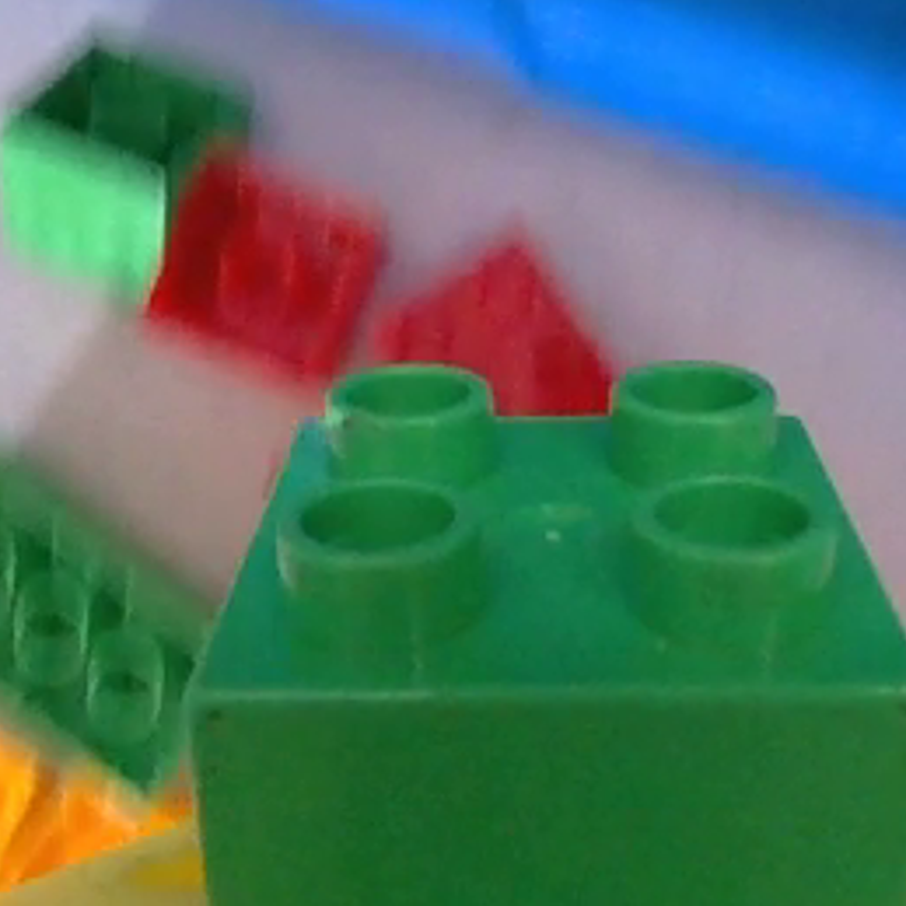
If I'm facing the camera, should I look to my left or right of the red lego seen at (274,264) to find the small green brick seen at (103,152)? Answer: right
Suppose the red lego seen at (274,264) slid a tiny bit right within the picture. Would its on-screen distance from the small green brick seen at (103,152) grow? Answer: yes
